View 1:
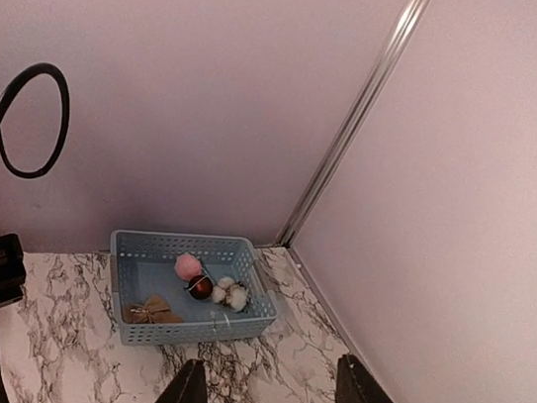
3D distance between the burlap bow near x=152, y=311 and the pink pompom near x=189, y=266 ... 124 mm
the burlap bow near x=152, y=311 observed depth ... 571 mm
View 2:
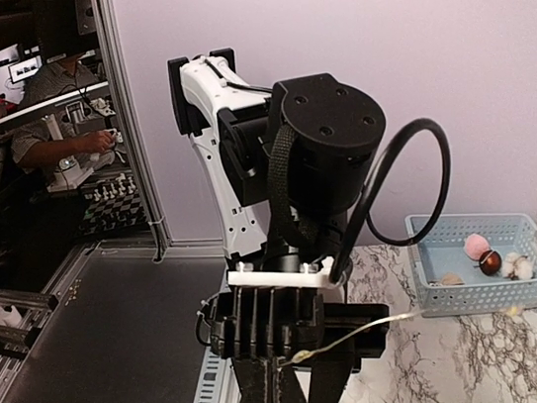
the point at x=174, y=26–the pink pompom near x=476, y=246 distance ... 727 mm
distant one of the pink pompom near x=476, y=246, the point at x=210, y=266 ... The point at x=210, y=266
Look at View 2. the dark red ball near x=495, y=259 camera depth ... 558 mm
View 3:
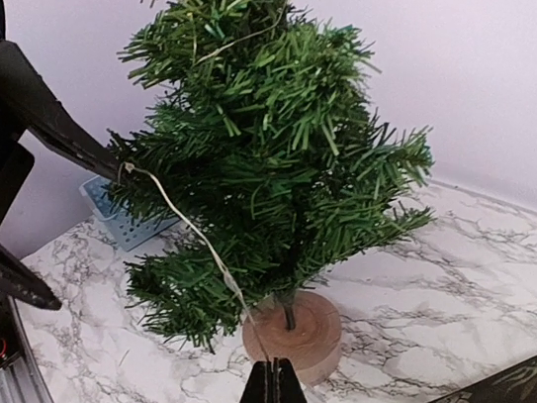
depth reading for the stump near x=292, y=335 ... 340 mm
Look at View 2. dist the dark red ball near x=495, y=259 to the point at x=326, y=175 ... 578 mm
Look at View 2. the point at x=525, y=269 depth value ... 526 mm
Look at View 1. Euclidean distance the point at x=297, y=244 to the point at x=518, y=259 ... 572 mm
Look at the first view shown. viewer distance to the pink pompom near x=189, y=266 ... 660 mm
